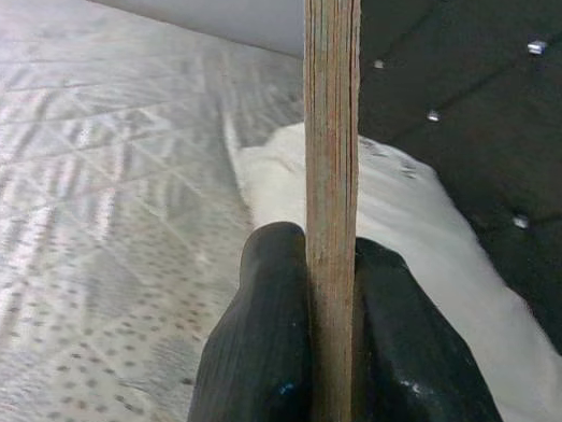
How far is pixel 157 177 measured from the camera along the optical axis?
687 mm

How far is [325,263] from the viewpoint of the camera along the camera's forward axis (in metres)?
0.07

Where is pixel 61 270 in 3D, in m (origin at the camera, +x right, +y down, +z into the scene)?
(-0.250, 0.068, 0.495)

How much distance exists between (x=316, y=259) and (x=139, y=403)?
0.40 metres

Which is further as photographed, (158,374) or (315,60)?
(158,374)

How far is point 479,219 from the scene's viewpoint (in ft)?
2.12

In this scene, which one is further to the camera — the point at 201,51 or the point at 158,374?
the point at 201,51

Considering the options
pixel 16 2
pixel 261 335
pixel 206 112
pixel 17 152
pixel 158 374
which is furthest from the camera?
pixel 16 2

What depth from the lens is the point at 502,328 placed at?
1.353 feet

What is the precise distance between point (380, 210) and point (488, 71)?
0.34 metres

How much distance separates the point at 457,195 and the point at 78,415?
0.60 meters

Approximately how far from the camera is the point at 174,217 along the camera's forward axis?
630 mm

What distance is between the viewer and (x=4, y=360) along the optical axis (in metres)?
0.40

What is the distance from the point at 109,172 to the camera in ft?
2.15

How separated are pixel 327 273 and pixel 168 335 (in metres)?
0.45

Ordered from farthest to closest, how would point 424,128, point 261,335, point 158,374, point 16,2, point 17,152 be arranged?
point 16,2, point 424,128, point 17,152, point 158,374, point 261,335

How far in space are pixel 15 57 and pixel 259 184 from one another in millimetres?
559

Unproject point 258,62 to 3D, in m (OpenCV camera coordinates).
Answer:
(-0.061, -0.403, 1.193)

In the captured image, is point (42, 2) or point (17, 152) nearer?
point (17, 152)

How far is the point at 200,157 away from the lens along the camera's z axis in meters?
0.77

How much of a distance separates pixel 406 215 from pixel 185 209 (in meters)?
0.32

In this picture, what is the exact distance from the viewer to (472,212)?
25.99 inches

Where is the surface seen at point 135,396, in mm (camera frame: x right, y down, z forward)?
(-140, 179, 413)
